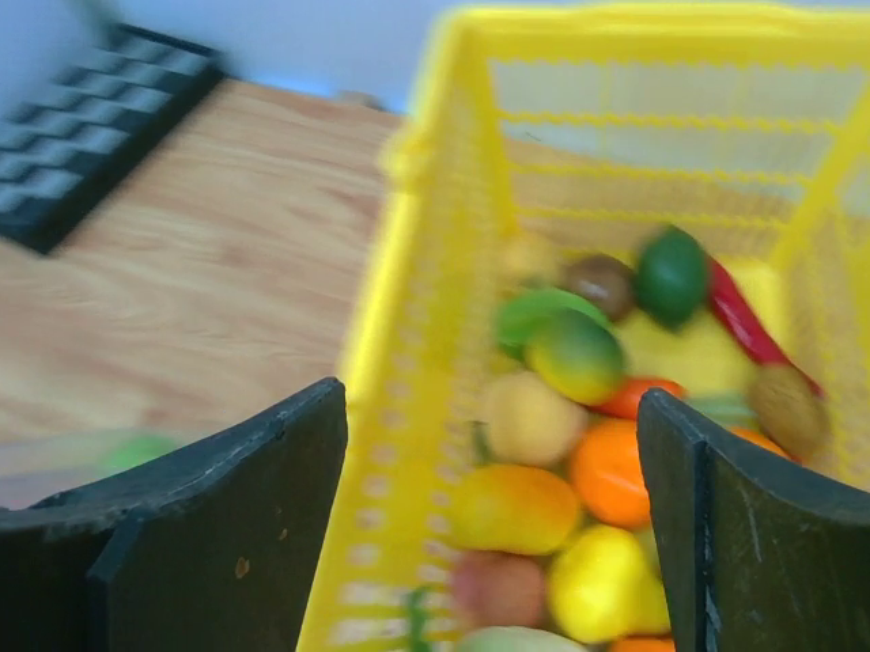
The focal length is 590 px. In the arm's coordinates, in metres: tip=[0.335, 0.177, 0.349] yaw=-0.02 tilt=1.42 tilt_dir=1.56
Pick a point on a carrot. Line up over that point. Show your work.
Carrot: pixel (621, 406)
Going straight down, the gripper lands at: (533, 566)
Gap right in the picture: about 0.070 m
Gap up in the picture: about 0.115 m
Picture right, in the arm's axes = (cos(yaw), sin(yaw)) = (cos(-0.02), sin(-0.02)) = (1.000, -0.020)
Picture up, in the arm's axes = (-sin(yaw), cos(yaw)) = (0.020, 1.000)
Move = gap right * picture right + gap up * picture up = 0.070 * (1.000, -0.020) + 0.115 * (0.020, 1.000) = (0.072, 0.114) m
Target = tip + move = (0.335, 0.177) + (0.072, 0.114) = (0.407, 0.291) m
Length of the move = sqrt(0.072^2 + 0.114^2) = 0.135 m
Lined up before moving (within 0.02 m)? 0.135 >= 0.02, so no
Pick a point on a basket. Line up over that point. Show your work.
Basket: pixel (770, 125)
Going straight down, the gripper lands at: (533, 566)
Gap right in the picture: about 0.178 m
Gap up in the picture: about 0.271 m
Picture right, in the arm's axes = (cos(yaw), sin(yaw)) = (cos(-0.02), sin(-0.02)) = (1.000, -0.020)
Picture up, in the arm's axes = (-sin(yaw), cos(yaw)) = (0.020, 1.000)
Move = gap right * picture right + gap up * picture up = 0.178 * (1.000, -0.020) + 0.271 * (0.020, 1.000) = (0.183, 0.267) m
Target = tip + move = (0.335, 0.177) + (0.183, 0.267) = (0.518, 0.444) m
Length of the move = sqrt(0.183^2 + 0.267^2) = 0.324 m
Lined up before moving (within 0.02 m)? 0.324 >= 0.02, so no
